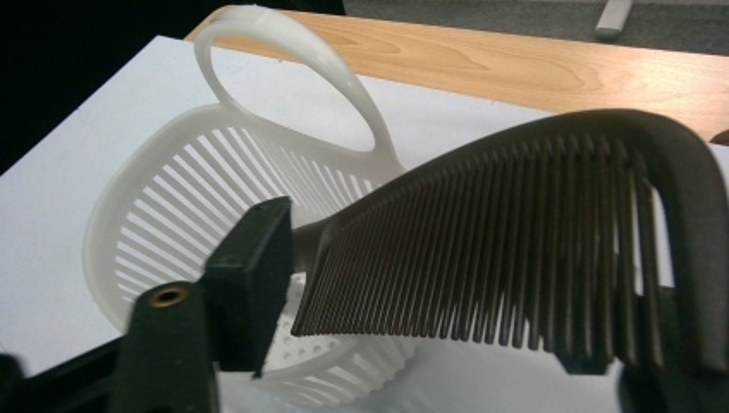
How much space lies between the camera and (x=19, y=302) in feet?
0.879

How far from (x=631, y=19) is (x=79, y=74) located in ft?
4.928

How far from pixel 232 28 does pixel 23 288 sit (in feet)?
0.955

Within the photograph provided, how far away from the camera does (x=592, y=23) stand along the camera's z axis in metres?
1.154

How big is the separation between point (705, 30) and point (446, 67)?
3.896 feet

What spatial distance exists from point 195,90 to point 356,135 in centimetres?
18.9

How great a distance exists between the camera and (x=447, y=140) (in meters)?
0.244

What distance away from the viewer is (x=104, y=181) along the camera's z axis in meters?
0.318

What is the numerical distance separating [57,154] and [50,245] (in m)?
0.116

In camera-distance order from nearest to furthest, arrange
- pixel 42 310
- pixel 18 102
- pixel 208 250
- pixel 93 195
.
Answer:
pixel 208 250 < pixel 42 310 < pixel 93 195 < pixel 18 102

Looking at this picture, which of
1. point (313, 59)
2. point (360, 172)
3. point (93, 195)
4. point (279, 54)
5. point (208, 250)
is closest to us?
point (313, 59)

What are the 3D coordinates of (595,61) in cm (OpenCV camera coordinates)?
(17.2, -10.8, 27.3)

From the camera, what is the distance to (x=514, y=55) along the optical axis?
0.297 meters

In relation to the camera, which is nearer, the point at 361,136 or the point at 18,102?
the point at 361,136

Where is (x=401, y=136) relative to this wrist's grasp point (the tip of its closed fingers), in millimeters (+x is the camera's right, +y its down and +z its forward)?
(17, -56, 143)

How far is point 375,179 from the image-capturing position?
0.138 meters

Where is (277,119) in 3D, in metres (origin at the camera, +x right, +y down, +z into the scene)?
(-0.068, -0.070, 0.299)

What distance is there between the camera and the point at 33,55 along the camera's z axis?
0.773m

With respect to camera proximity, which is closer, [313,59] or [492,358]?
[313,59]

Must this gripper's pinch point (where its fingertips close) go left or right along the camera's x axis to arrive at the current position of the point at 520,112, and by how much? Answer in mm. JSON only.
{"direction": "right", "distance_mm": 92}

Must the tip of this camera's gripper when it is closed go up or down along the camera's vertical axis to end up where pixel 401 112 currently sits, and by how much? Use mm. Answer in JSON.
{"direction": "up", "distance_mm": 76}

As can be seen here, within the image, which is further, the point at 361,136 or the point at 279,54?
the point at 279,54

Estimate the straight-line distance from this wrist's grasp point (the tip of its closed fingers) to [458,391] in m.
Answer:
0.098

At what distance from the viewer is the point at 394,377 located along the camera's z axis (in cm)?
17.5

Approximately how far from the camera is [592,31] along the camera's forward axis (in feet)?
3.703

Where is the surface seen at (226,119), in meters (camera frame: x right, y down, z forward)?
(-0.064, -0.041, 0.174)

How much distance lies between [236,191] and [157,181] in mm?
43
